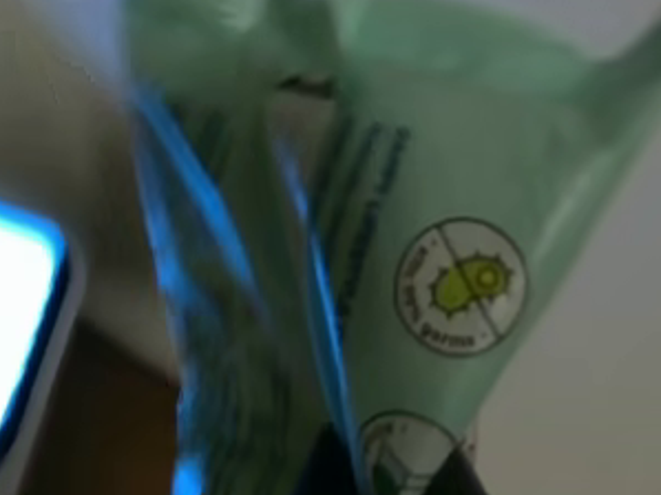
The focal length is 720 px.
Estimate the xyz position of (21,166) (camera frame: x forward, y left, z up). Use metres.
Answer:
(0.274, 0.115, 0.030)

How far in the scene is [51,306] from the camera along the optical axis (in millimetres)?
247

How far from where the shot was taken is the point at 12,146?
27.3 cm

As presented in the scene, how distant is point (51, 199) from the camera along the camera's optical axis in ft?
0.908

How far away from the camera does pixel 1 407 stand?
23.4 cm

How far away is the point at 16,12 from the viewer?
25.4 centimetres

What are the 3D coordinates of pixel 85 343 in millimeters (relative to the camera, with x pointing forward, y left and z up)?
(282, 93, -37)

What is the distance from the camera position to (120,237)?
0.941 feet

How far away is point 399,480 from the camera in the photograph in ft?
0.247

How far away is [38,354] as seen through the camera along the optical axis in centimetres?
24.3

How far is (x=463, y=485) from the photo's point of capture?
0.239 feet

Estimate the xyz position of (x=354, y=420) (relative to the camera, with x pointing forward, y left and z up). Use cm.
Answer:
(7.9, -0.3, -1.9)
